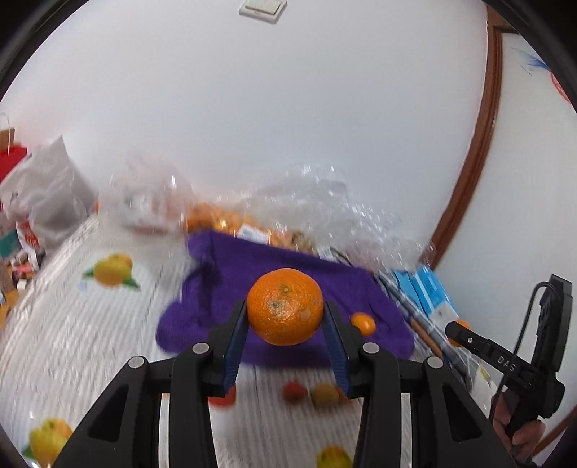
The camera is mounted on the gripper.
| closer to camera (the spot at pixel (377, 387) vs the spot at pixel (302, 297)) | The spot at pixel (377, 387). |
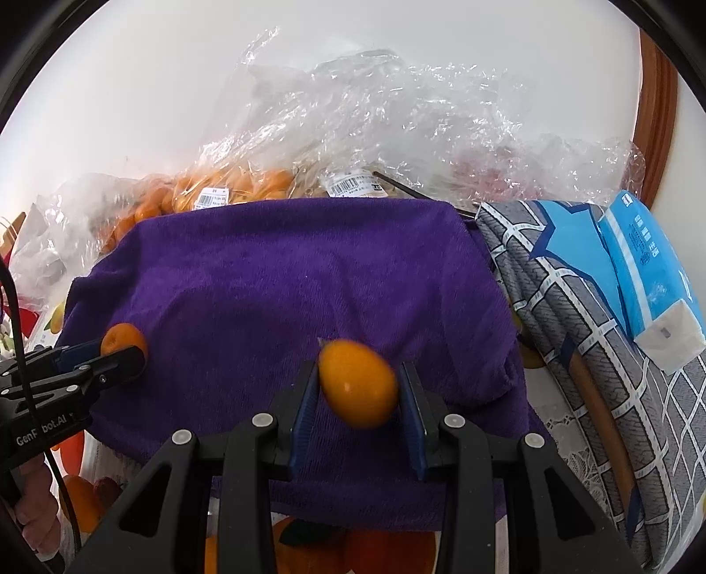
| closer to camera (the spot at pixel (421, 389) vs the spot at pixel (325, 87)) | The spot at pixel (421, 389). |
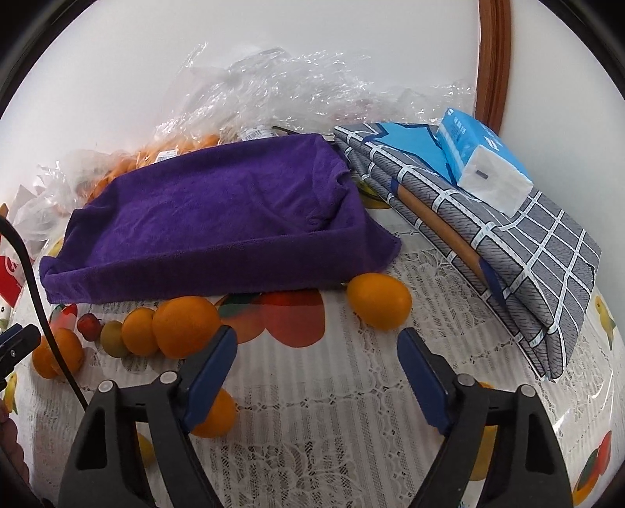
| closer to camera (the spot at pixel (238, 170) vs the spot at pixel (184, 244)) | The spot at pixel (184, 244). |
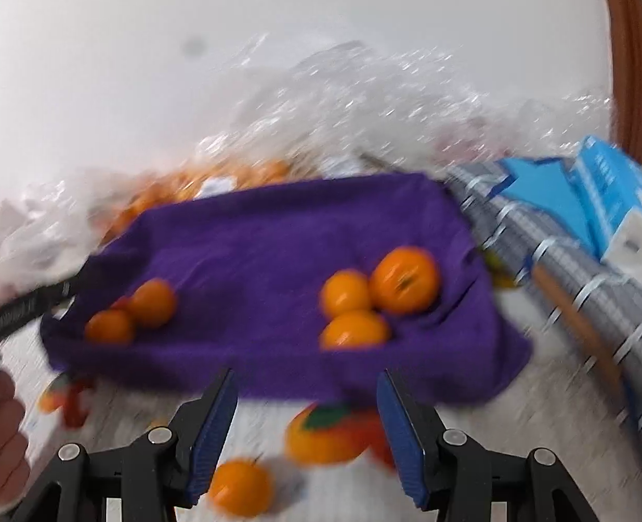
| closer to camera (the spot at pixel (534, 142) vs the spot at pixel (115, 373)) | The spot at pixel (115, 373). |
